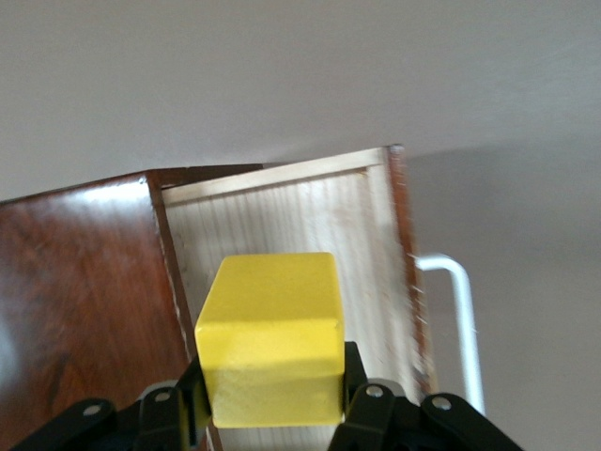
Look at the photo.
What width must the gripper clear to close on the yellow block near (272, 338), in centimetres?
5.1 centimetres
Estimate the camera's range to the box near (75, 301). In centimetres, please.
21.9 centimetres
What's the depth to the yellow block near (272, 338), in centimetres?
12.5 centimetres
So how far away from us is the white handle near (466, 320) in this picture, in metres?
0.382 metres
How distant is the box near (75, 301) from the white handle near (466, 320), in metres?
0.355 metres
